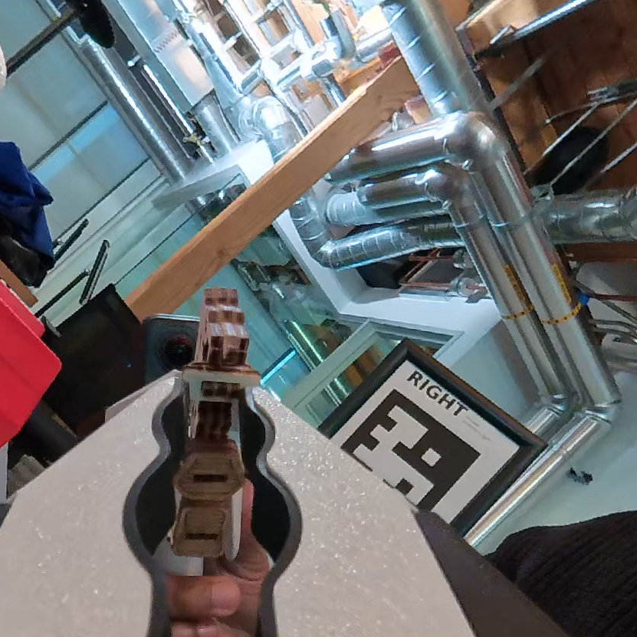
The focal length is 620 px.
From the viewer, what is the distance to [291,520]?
0.091 metres

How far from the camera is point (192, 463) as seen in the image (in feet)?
0.462

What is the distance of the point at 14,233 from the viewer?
1606 mm

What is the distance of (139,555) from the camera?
0.078 meters

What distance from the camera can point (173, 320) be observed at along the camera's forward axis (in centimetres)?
33.4

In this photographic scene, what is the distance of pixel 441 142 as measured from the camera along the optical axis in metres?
2.836

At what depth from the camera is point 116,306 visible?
263.0 cm
